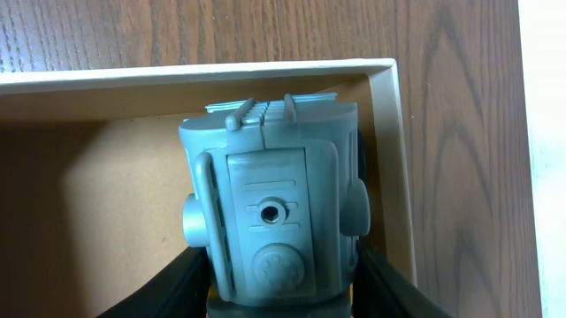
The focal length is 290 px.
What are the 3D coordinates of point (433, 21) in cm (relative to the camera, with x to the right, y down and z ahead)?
(13.5, -12.0, 25.0)

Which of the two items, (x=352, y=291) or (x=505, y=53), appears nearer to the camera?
(x=352, y=291)

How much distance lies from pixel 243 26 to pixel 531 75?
0.905 feet

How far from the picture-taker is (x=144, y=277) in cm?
17.0

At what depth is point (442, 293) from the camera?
10.47 inches

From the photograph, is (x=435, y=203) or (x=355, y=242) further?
(x=435, y=203)

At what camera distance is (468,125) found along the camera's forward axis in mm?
270

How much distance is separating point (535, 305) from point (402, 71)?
0.311 m

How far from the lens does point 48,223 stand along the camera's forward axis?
0.153m

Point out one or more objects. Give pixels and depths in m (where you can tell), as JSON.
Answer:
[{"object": "box wall", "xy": [403, 177]}, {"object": "grey toy", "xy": [272, 208], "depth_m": 0.069}]

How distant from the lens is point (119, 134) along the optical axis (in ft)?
0.539

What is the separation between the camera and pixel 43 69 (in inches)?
5.93

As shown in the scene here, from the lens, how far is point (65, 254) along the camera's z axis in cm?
15.6

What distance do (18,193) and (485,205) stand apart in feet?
1.206

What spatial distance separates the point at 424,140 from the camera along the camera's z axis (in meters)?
0.251

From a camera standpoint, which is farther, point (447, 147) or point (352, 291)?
point (447, 147)

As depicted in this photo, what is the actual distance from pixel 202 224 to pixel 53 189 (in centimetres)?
13.0

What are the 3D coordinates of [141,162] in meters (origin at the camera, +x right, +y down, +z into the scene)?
(-0.082, 0.003, 0.168)
